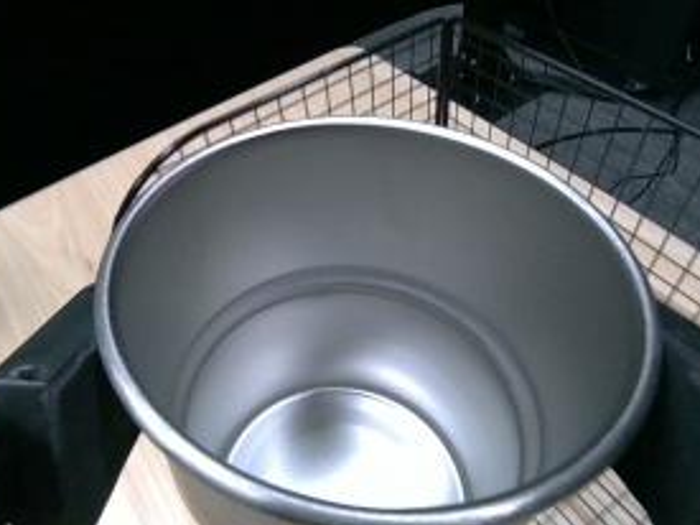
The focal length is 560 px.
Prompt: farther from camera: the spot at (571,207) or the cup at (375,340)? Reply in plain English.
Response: The cup at (375,340), I'd say.

